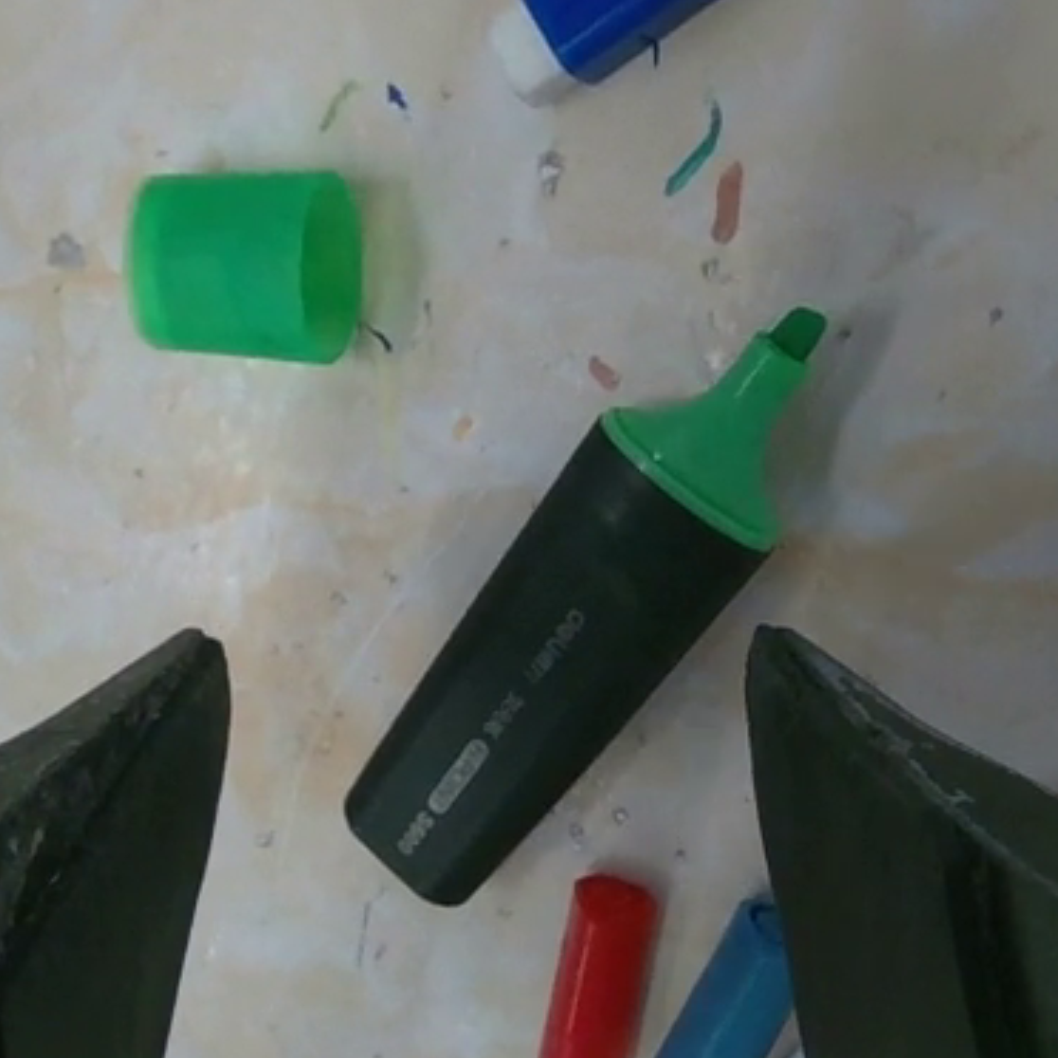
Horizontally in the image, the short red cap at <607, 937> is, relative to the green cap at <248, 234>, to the right.
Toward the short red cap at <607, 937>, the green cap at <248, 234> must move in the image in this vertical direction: down.
